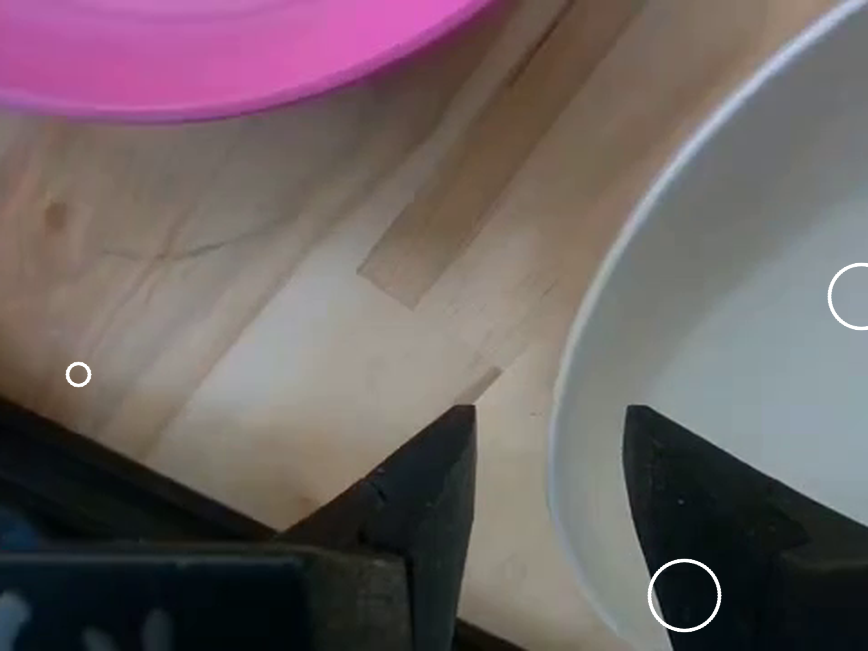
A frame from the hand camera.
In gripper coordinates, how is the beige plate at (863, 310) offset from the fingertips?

For the tool tip to get to the beige plate at (863, 310), move it 78 mm to the right, 11 mm up and 41 mm forward.

